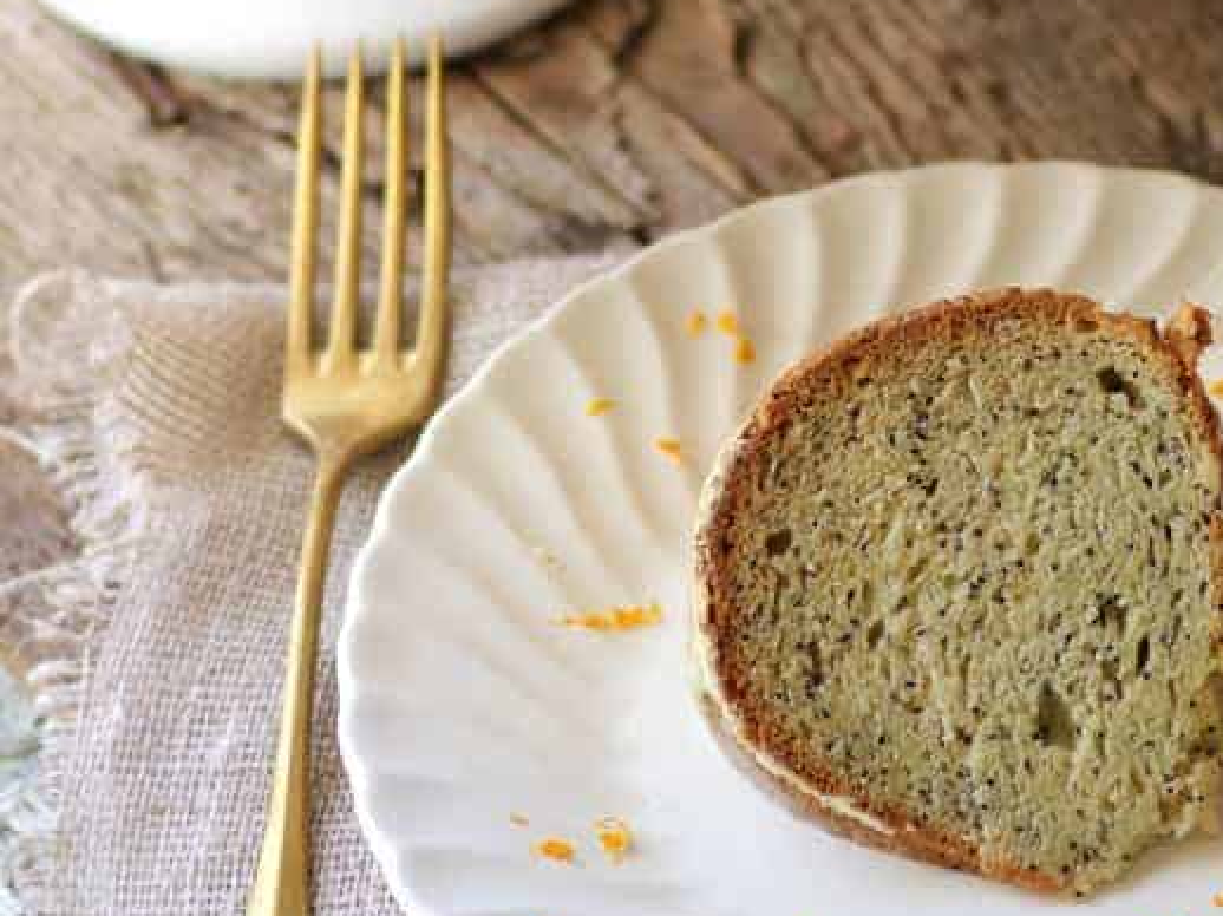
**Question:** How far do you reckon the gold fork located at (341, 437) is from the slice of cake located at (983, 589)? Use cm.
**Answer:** about 11.4 centimeters

